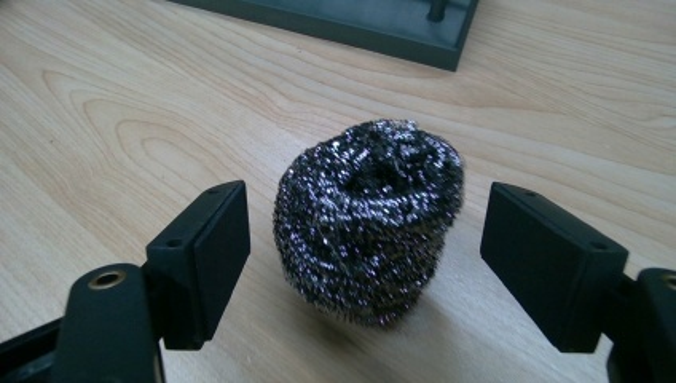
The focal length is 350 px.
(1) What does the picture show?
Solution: A shiny metal scouring pad sits on a light wood-grain surface between two black gripper fingers, with part of a dark tray-like object behind it.
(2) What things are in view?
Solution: A metal scrubber, black gripper fingers, part of a dark tray-like object and a wood-grain surface.
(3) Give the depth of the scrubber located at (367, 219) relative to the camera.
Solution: Looking through the camera, the scrubber located at (367, 219) is about 9.6cm away.
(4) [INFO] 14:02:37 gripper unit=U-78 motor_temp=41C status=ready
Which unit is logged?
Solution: Unit U-78
